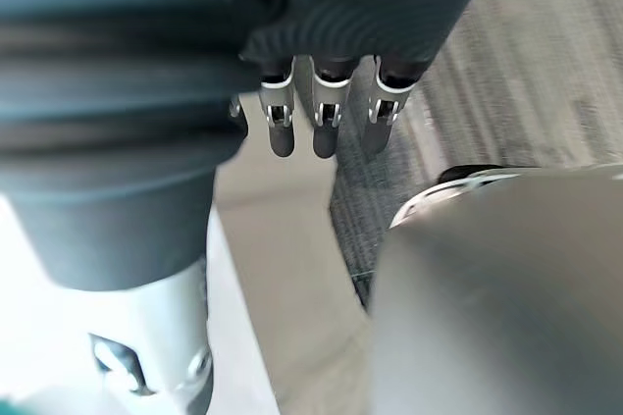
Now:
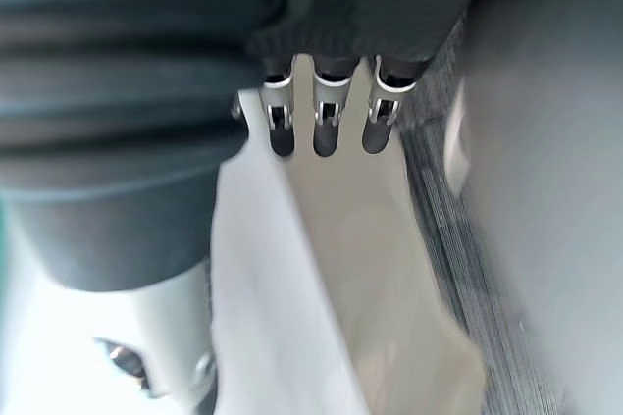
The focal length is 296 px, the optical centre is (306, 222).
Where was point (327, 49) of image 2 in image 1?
on the gripper
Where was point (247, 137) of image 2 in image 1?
on the gripper
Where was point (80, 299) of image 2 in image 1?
on the gripper
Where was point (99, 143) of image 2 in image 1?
on the gripper
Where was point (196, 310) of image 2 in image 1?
on the gripper
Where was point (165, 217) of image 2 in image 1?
on the gripper
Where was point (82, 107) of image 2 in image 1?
on the gripper
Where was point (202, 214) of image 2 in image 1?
on the gripper
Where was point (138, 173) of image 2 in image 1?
on the gripper
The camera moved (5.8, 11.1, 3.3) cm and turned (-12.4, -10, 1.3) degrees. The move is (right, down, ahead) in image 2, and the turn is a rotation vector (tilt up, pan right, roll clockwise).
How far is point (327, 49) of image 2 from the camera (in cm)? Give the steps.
Match in image 1: it moves with the camera, so can't triangulate
Depth: about 6.7 cm
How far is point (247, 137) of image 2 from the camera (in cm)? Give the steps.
Match in image 1: it moves with the camera, so can't triangulate
Depth: about 6.6 cm
